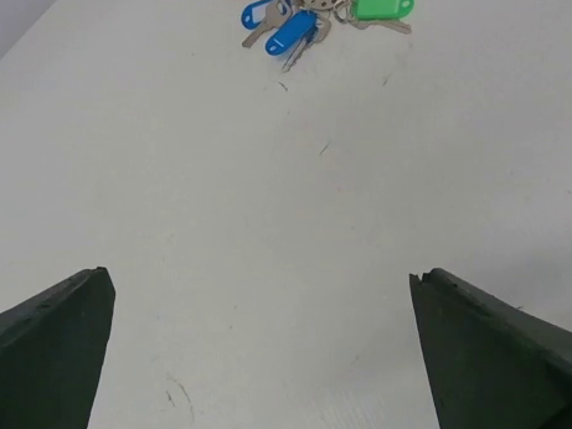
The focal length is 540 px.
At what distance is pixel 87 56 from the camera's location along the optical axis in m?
0.567

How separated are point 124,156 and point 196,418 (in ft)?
0.829

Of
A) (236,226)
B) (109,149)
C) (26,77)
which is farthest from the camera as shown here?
(26,77)

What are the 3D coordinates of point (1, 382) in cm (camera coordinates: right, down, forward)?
(-4.6, 2.7, 8.5)

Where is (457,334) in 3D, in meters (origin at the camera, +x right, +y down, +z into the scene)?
(0.036, 0.026, 0.116)

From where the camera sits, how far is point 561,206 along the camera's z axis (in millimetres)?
330

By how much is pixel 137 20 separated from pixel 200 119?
14.8cm

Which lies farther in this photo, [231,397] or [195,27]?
[195,27]

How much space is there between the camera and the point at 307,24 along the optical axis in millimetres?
424

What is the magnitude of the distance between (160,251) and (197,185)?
0.069 metres

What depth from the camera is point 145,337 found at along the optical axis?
1.550 ft

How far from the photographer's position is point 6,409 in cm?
8.6

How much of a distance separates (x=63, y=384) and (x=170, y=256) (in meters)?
0.366

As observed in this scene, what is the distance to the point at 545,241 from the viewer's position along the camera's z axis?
0.331 m

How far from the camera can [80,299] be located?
120mm

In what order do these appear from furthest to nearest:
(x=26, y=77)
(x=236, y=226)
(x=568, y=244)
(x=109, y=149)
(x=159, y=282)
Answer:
(x=26, y=77)
(x=109, y=149)
(x=159, y=282)
(x=236, y=226)
(x=568, y=244)

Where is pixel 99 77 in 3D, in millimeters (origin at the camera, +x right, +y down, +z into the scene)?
(-196, -144, 553)

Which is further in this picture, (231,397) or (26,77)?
(26,77)

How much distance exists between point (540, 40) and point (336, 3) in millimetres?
156

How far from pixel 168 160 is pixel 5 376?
415 mm

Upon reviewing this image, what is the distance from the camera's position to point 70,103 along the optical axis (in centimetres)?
56.9

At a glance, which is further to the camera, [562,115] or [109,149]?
[109,149]

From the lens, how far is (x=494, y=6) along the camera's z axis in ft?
1.199
